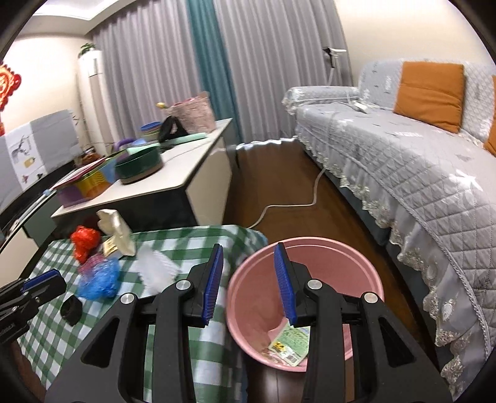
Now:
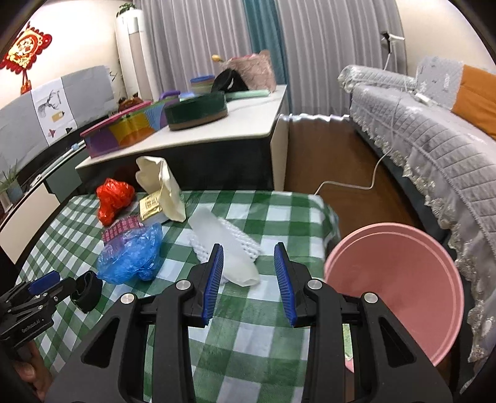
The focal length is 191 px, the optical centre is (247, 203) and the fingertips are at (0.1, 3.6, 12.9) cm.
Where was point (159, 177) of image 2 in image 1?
[113, 225]
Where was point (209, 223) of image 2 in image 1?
[147, 255]
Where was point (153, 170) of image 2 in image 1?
[109, 219]
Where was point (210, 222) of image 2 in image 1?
[148, 254]
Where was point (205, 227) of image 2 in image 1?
[145, 258]
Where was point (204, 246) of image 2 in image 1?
[144, 270]
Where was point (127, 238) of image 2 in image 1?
[96, 270]
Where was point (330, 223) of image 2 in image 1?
[245, 245]
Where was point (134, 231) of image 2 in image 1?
[100, 264]
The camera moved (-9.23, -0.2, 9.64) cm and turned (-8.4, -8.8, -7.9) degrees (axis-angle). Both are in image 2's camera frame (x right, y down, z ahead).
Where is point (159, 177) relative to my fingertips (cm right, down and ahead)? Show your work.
Same point in image 1: (113, 225)
Lens distortion: too large to triangulate
Depth ≈ 26.4 cm
Right of the camera ≈ -13.3 cm
Down from the camera ≈ -3.9 cm
Offset = (right, down, depth) − fingertips = (-13.3, -3.9, 26.4) − (0.1, 3.6, 12.9) = (-13.4, -7.5, 13.5) cm
Would the fingertips close on that exact spot? no
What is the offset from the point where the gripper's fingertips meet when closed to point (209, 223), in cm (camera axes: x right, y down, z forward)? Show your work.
Same point in image 1: (147, 255)
Lens distortion: too large to triangulate
Depth ≈ 24.7 cm
Right of the camera ≈ -5.1 cm
Down from the camera ≈ 2.6 cm
Offset = (right, down, depth) − fingertips = (-5.1, 2.6, 24.7) − (0.1, 3.6, 12.9) = (-5.2, -1.0, 11.8) cm
Would the fingertips close on that exact spot? no
